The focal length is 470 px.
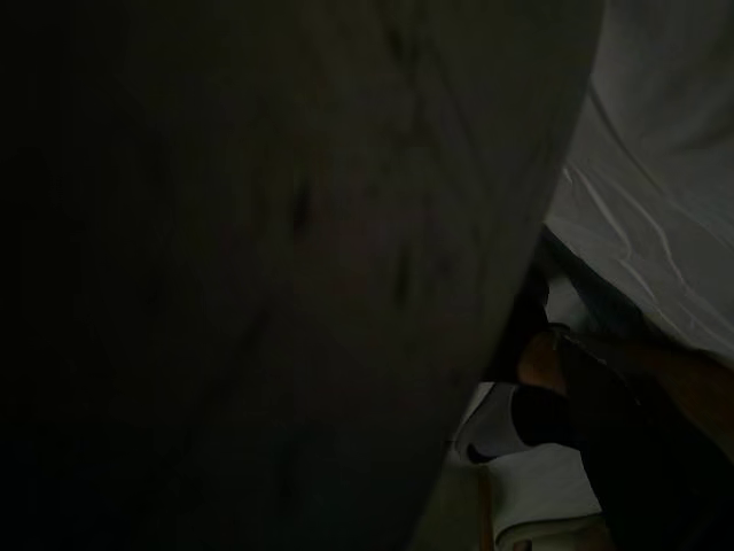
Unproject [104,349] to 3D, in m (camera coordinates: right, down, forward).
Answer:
(-0.035, 0.011, 0.062)

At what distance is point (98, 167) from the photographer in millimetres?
90

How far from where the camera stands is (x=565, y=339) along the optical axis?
0.103 m

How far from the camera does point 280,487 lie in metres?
0.074

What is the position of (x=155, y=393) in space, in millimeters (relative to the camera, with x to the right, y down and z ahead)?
(-30, 17, 64)

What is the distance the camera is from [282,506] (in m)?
0.074

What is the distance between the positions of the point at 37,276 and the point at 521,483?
3.032 ft

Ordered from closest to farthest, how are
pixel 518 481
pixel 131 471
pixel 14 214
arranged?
pixel 131 471 → pixel 14 214 → pixel 518 481

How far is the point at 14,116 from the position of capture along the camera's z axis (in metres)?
0.076

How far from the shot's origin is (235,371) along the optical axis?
7.1cm

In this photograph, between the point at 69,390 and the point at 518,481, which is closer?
the point at 69,390

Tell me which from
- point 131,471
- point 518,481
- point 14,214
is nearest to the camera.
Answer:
point 131,471

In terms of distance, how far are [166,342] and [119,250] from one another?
0.036 meters

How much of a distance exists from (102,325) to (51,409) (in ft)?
0.044

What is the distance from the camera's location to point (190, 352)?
0.068 metres

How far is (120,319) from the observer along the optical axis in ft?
0.239

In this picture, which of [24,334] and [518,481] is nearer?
[24,334]

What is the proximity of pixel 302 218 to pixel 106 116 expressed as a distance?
0.147ft

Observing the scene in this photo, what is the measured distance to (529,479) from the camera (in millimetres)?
847

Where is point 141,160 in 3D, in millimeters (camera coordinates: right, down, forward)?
(-46, -23, 95)
